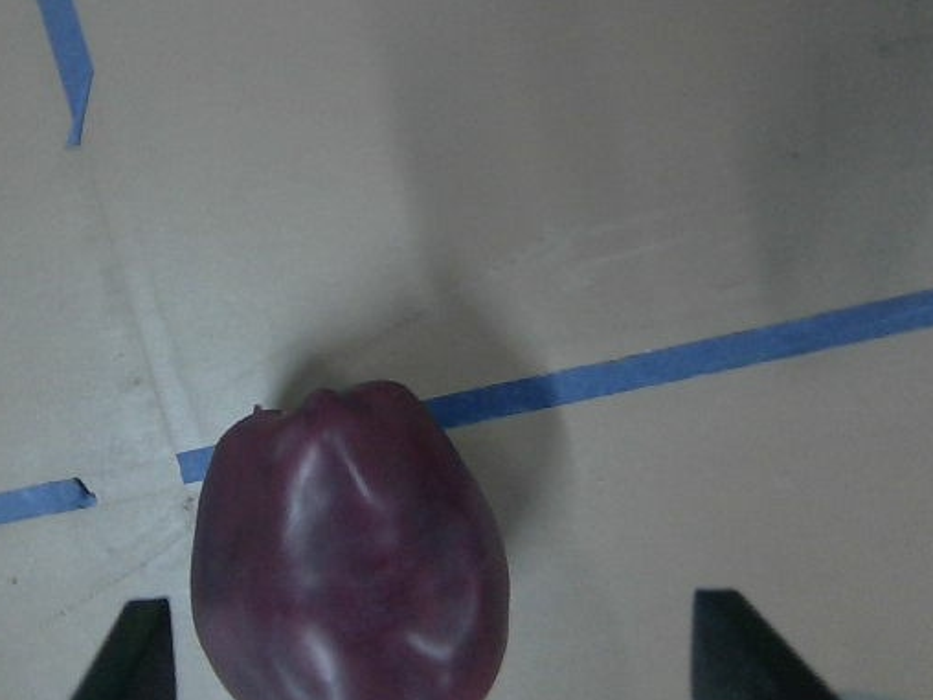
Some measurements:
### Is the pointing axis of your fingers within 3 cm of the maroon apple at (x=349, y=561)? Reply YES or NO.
YES.

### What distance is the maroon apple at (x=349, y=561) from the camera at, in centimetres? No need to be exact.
Around 20 cm.

